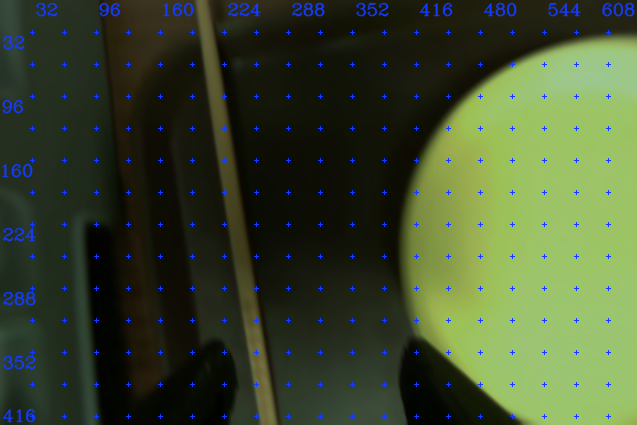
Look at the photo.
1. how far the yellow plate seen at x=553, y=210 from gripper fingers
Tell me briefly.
That's about 15.3 cm.
